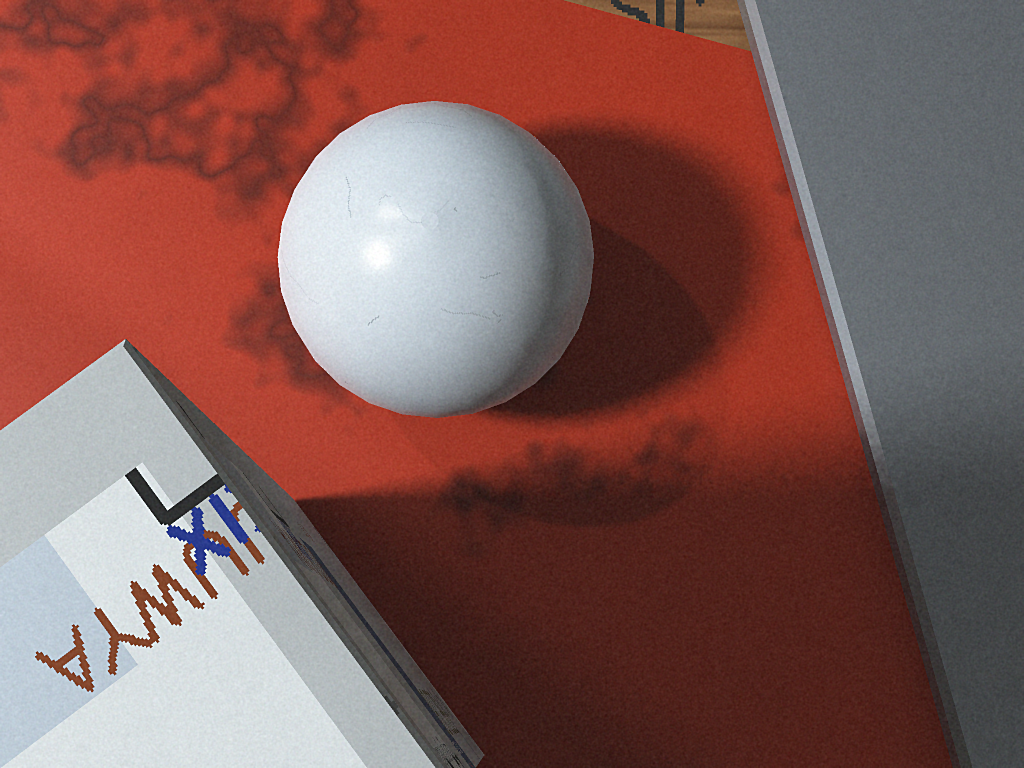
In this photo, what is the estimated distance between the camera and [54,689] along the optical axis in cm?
24.0

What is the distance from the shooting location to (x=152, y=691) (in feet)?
0.79

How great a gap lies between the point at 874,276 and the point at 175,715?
9.38 inches

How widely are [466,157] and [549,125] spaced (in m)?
0.07

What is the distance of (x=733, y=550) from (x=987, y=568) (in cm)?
5.5

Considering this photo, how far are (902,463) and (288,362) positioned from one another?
0.14 metres

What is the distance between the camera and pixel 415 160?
0.38 metres

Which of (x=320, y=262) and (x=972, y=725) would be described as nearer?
(x=320, y=262)

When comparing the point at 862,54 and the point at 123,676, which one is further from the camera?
the point at 862,54

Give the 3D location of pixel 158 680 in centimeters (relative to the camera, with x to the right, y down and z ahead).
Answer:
(-4.4, 3.7, 24.0)

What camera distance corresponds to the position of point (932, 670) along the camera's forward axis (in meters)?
0.42

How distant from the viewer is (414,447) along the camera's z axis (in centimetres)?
43.9

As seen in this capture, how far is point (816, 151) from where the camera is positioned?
0.44 meters

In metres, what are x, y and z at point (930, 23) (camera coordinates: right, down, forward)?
(0.096, -0.082, 0.443)

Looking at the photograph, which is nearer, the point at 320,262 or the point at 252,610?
the point at 252,610

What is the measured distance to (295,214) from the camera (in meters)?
0.40

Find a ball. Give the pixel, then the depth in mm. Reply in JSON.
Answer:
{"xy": [436, 259], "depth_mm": 378}

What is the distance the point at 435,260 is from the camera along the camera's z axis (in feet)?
1.24
